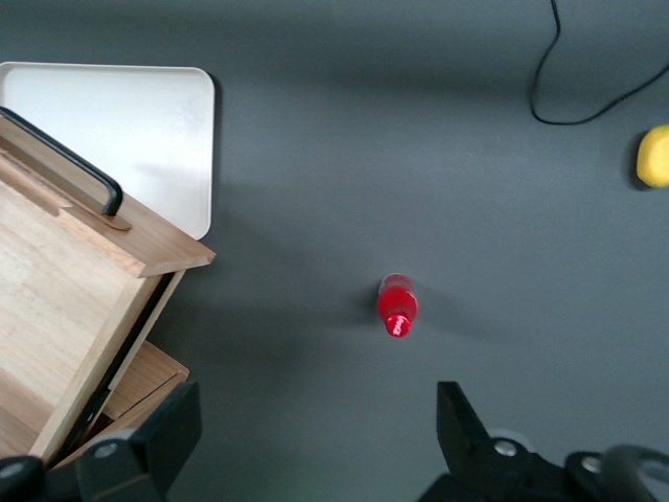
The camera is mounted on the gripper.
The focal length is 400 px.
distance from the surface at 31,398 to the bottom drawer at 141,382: 0.14 meters
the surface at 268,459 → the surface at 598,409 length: 0.54 meters
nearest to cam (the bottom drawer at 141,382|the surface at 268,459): the bottom drawer at 141,382
